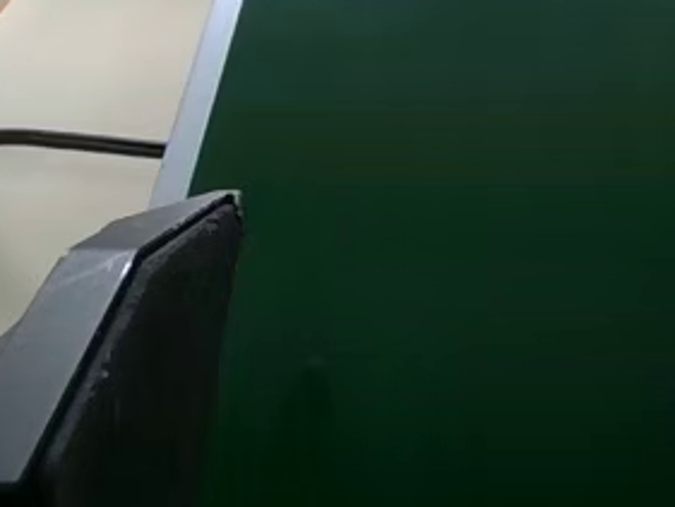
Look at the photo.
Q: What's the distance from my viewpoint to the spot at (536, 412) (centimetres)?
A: The spot at (536, 412) appears at a camera distance of 10.8 centimetres.
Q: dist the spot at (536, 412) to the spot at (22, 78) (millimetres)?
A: distance from the spot at (536, 412) to the spot at (22, 78) is roughly 171 millimetres
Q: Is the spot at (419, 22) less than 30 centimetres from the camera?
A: Yes
